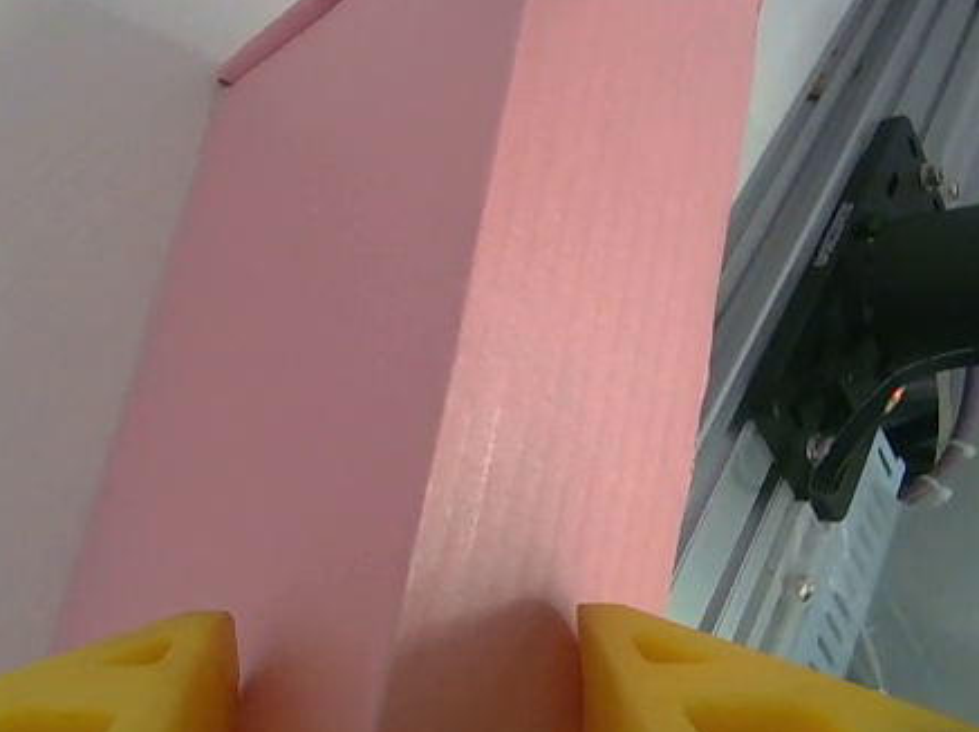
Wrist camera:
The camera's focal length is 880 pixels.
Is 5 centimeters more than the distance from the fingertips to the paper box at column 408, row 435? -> Yes.
